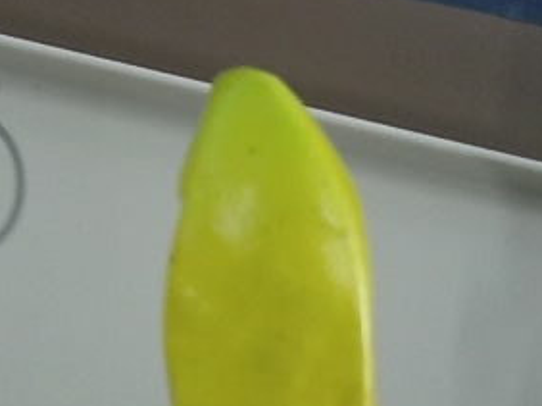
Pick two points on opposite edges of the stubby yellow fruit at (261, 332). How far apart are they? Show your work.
Real size ≈ 3.5 cm
Opposite edges: (166, 339), (369, 325)
Size in pixels = √((369 - 166)² + (339 - 325)²) = 203 px
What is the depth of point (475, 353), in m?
0.25
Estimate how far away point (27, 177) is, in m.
0.25
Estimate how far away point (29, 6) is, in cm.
25.6
